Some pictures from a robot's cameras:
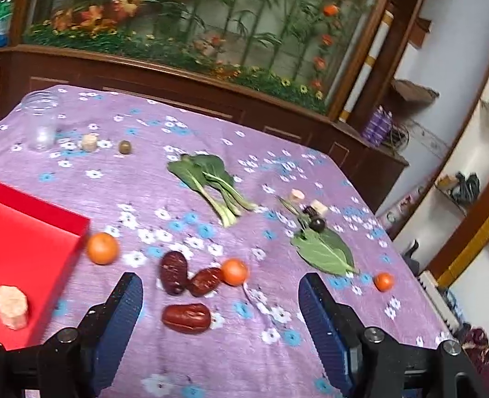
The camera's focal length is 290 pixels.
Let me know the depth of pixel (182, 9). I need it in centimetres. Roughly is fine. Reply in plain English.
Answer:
That's 113 centimeters.
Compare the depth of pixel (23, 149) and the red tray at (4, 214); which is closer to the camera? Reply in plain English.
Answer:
The red tray at (4, 214) is closer.
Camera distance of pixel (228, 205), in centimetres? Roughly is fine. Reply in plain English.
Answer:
It's 45 centimeters away.
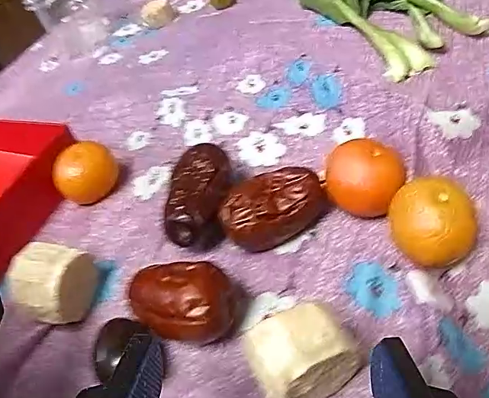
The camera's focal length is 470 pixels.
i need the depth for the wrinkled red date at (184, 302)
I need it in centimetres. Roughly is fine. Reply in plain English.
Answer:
I'd say 16 centimeters.
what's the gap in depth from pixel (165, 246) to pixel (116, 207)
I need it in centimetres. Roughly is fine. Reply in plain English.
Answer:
Around 3 centimeters, I think.
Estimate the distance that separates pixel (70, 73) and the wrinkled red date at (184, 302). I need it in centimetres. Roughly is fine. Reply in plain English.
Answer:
Around 34 centimeters, point to point.
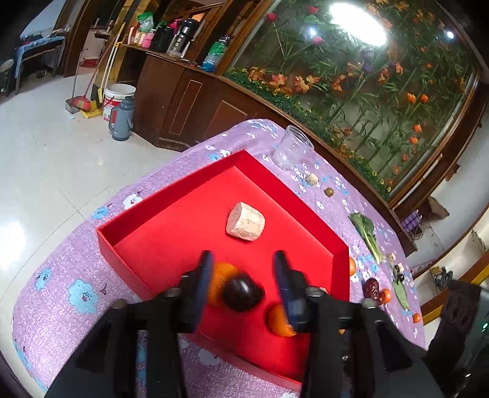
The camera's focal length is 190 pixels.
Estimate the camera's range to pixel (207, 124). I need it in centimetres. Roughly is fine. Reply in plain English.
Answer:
Maybe 137 centimeters.
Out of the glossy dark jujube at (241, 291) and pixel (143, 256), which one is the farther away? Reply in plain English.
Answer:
Pixel (143, 256) lies farther out.
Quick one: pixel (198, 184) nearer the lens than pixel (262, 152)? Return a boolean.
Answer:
true
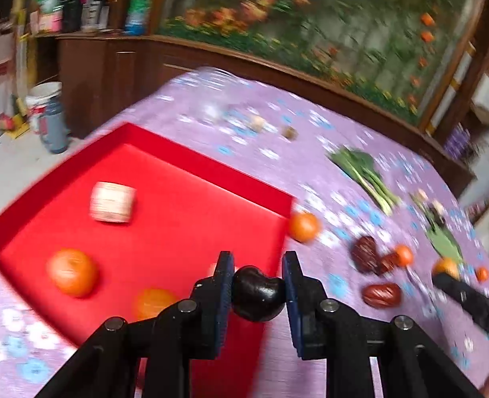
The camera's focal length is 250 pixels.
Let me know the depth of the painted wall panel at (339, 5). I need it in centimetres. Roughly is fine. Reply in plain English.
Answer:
Depth: 95 centimeters.
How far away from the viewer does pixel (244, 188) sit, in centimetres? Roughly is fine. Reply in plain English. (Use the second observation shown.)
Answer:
Around 19 centimeters.
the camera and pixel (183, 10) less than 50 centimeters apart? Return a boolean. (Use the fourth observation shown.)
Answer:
false
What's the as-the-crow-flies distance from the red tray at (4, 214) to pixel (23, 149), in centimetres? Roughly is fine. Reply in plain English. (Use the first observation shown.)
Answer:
Straight line: 17 centimeters.
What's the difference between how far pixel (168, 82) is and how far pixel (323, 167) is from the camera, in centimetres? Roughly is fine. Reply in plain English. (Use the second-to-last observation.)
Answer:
Pixel (168, 82) is 46 centimeters farther back.
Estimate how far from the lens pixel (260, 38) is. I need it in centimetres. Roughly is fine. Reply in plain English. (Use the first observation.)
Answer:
I'd estimate 131 centimeters.
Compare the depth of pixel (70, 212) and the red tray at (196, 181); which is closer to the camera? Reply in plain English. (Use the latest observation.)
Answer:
I'd say pixel (70, 212).
